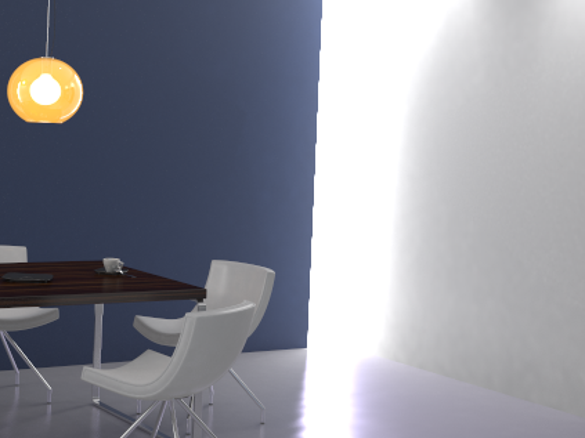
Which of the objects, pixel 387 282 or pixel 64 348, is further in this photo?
pixel 387 282

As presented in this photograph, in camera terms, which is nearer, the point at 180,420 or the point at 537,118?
the point at 180,420

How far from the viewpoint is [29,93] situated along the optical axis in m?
5.62

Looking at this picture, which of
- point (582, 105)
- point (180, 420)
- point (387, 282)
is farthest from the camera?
point (387, 282)

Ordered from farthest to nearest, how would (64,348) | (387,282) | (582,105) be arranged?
(387,282) > (64,348) > (582,105)

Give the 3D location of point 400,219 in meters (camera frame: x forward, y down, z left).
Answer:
(8.29, 0.00, -0.72)

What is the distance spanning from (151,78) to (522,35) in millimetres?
2329

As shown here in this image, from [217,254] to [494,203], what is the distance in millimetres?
1880

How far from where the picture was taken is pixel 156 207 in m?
7.91

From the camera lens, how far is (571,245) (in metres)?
7.03

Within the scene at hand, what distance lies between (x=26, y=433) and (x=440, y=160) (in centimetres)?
329

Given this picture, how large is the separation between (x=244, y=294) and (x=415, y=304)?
193cm

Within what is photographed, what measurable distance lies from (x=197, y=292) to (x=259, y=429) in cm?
101

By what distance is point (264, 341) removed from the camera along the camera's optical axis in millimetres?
8472

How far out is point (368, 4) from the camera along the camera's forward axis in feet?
28.1

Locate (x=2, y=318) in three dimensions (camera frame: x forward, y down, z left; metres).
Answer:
(6.43, 0.52, 1.53)

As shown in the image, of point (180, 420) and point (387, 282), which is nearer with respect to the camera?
point (180, 420)

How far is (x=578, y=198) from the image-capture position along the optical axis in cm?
699

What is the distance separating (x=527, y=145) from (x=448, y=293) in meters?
1.16

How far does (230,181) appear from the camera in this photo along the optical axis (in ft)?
26.9

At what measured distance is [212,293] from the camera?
6715mm

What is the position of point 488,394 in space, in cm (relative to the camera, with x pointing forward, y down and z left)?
(747, 105, -117)

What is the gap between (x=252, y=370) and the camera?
7796 mm
